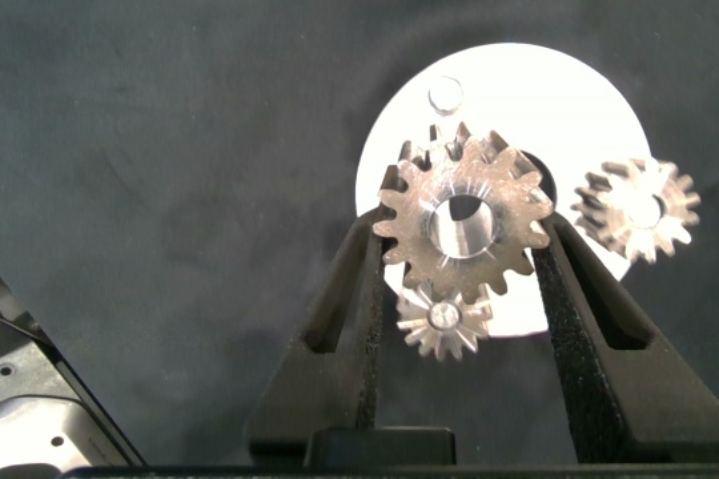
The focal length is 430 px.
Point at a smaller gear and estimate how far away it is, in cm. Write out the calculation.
Location: (442, 323)
Edge pixels: (401, 317), (484, 325)
Span in pixels = √((484 − 401)² + (325 − 317)²) = 83 px
Physical span ≈ 3.7 cm
Depth = focal length × physical span / span in pixels = 430 × 3.7 / 83 = 19.2 cm
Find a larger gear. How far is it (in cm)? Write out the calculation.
Location: (460, 250)
Edge pixels: (380, 191), (546, 235)
Span in pixels = √((546 − 380)² + (235 − 191)²) = 172 px
Physical span ≈ 4.1 cm
Depth = focal length × physical span / span in pixels = 430 × 4.1 / 172 = 10.2 cm
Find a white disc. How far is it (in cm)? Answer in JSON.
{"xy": [513, 88], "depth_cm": 19.1}
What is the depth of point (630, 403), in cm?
6.7
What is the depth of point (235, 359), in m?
0.240
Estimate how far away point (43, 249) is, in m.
0.229
